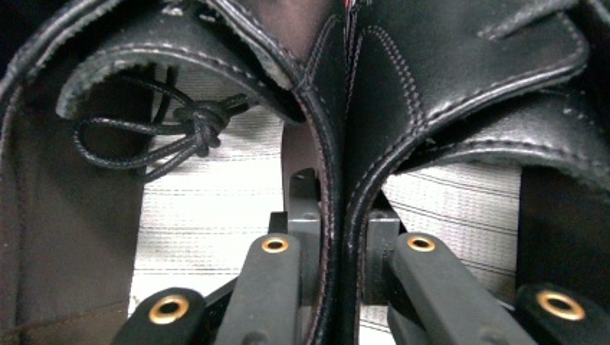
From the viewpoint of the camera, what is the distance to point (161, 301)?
60mm

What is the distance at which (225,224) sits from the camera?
0.21 meters

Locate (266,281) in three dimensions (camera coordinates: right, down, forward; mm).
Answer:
(-7, 22, 62)

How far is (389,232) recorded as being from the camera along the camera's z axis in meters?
0.08

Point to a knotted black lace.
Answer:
(194, 118)

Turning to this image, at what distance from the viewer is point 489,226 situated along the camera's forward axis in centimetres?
20.8

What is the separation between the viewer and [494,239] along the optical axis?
20.6cm

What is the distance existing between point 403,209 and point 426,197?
18 mm

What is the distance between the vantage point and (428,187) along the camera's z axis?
0.21 metres

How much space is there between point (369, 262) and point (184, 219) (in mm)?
167

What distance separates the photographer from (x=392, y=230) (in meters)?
0.08

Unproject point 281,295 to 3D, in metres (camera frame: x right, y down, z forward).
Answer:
(-0.004, 0.023, 0.058)

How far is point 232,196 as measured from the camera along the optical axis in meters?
0.21
